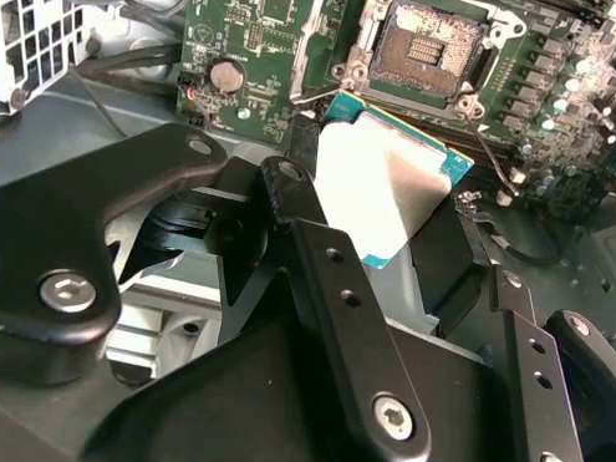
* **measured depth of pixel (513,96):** 11.8 in
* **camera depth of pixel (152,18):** 12.1 in
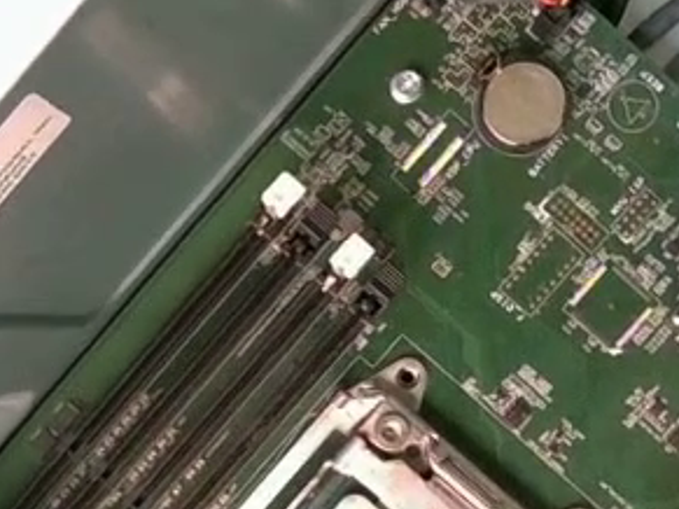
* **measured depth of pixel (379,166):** 8.9 in
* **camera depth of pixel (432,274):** 8.9 in
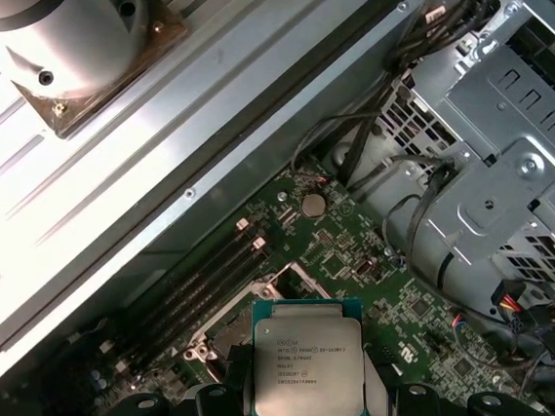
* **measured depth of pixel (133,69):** 13.7 in
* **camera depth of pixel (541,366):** 11.9 in
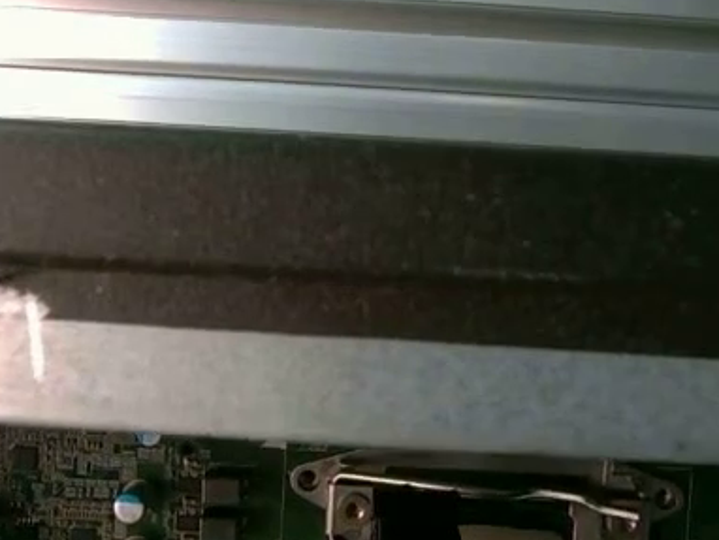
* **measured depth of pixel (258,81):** 8.5 in
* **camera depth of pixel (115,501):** 7.5 in
